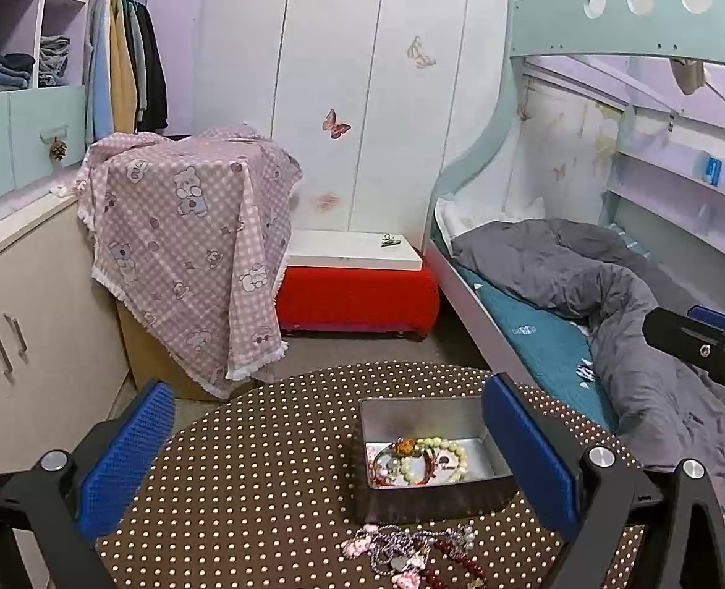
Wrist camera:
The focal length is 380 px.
**Question:** What's the distance from my viewpoint to point (513, 98)?
**Answer:** 154.0 cm

**Question:** What's the distance from my viewpoint to point (594, 67)?
**Answer:** 115.5 cm

**Question:** What's the distance from my viewpoint to point (207, 8)?
**Answer:** 114.5 cm

**Question:** What's the distance from my viewpoint to point (238, 448)?
**Answer:** 32.6 cm

**Question:** What's the distance from my viewpoint to point (538, 120)?
**Answer:** 162.9 cm

**Question:** What's the distance from my viewpoint to point (345, 563)?
**Answer:** 24.2 cm

**Question:** Could you estimate how far point (471, 439) is from the camera?
**Answer:** 36.8 cm

